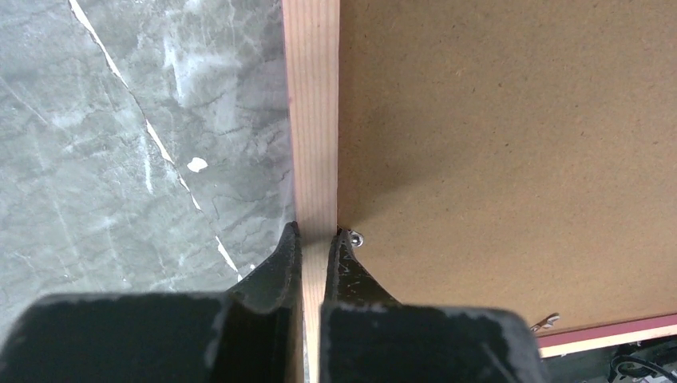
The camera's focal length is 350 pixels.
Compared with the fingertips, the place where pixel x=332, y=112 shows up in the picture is higher.
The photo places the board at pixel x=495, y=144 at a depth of 14 cm.
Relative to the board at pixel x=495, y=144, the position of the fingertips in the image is lower.
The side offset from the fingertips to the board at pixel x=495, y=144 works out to 7 cm right.
